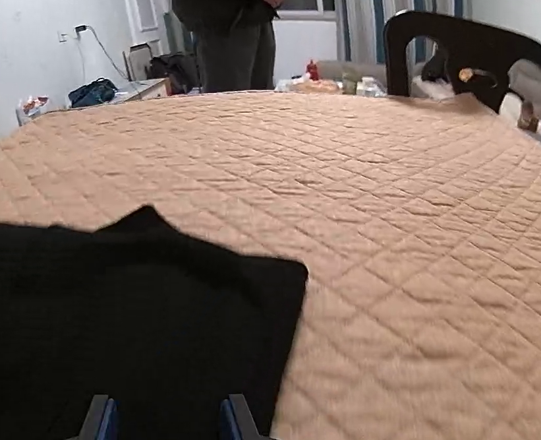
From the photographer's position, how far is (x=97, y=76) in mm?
2637

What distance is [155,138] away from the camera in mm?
481

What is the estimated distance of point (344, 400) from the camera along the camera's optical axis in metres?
0.155

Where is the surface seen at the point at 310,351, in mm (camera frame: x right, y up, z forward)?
(20, -59, 180)

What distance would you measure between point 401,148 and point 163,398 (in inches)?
15.30

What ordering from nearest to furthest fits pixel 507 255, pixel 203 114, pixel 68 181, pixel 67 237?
1. pixel 67 237
2. pixel 507 255
3. pixel 68 181
4. pixel 203 114

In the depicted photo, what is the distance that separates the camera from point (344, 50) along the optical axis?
3989mm

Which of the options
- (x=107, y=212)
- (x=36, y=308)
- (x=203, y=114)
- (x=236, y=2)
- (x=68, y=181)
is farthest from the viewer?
(x=236, y=2)

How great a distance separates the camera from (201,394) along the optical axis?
139 mm

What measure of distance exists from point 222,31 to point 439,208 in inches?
50.29

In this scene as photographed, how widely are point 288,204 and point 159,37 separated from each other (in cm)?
411.8

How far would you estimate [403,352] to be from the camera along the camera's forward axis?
17.9cm

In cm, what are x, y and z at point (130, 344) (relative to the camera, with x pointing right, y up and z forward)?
(-5.8, -5.2, 15.8)

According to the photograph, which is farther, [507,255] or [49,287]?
[507,255]

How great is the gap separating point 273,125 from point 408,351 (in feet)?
1.242

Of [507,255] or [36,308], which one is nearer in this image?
[36,308]

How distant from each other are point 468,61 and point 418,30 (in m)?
0.114

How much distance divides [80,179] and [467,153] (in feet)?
1.424

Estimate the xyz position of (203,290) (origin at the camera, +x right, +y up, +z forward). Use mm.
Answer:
(-32, -34, 191)

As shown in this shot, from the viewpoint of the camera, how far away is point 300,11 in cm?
390.9

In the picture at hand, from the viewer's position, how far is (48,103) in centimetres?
180.3

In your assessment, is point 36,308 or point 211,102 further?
point 211,102

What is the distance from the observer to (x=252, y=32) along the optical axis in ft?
4.626
